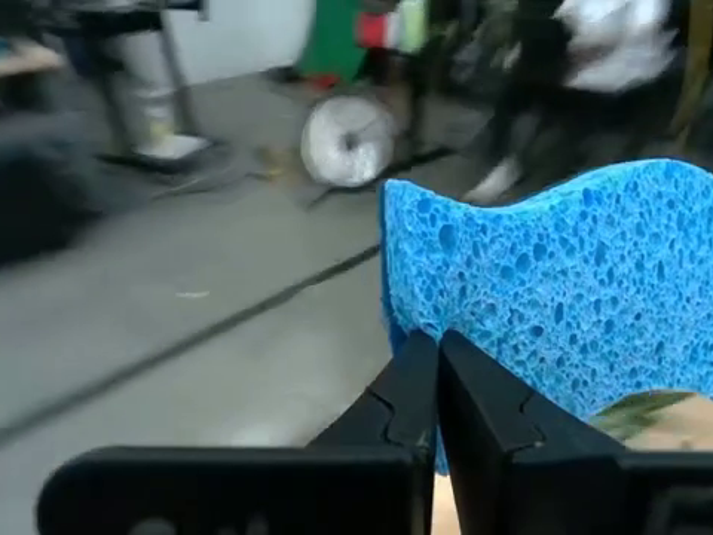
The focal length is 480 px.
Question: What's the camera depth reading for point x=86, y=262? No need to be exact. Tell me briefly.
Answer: Depth: 2.5 m.

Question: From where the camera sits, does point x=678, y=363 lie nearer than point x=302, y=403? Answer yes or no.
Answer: Yes

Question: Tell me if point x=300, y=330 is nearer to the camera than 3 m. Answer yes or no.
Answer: Yes

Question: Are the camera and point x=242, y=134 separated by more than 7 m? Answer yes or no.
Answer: No

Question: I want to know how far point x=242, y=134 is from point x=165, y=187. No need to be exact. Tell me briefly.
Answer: Somewhere around 1.0 m.

